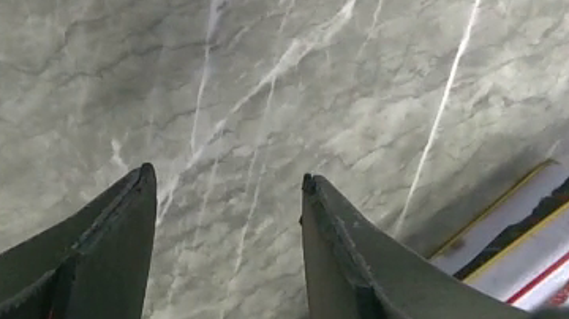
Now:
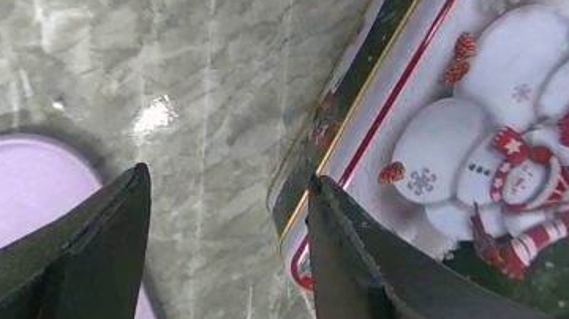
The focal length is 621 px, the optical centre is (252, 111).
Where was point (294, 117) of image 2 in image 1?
out of view
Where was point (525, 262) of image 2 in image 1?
out of view
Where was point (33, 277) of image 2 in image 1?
on the gripper
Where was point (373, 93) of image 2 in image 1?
out of view
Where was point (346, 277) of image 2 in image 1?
on the gripper
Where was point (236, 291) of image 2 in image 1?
out of view
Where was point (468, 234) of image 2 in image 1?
out of view
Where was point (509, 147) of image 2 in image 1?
out of view
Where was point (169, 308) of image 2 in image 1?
out of view
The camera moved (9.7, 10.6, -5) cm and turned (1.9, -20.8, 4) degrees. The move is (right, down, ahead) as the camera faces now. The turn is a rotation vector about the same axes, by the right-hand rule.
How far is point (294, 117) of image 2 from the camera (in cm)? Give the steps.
Match in image 1: out of view, so can't triangulate
Depth by eye ≈ 28.6 cm
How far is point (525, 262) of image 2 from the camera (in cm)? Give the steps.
Match in image 1: out of view, so can't triangulate
Depth by eye ≈ 25.1 cm
